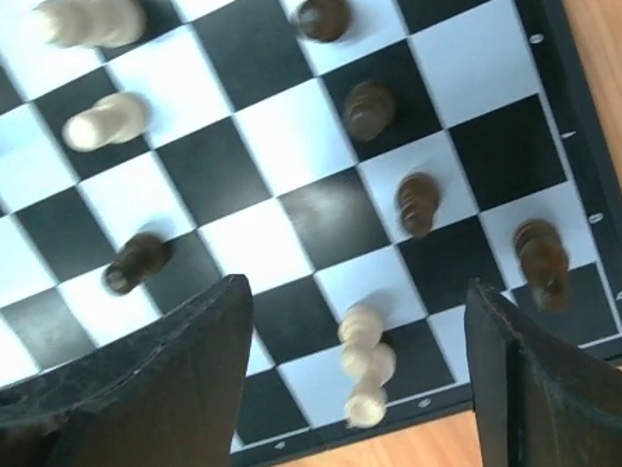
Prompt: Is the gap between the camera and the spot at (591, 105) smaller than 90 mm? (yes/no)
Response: no

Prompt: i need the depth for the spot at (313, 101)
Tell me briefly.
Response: It's about 196 mm away.

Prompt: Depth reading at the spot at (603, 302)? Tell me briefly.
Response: Looks like 204 mm.

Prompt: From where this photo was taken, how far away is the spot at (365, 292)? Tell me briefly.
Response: 220 mm.

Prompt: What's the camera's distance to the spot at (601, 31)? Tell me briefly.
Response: The depth is 185 mm.

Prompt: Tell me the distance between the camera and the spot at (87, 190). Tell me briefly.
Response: Depth: 225 mm.

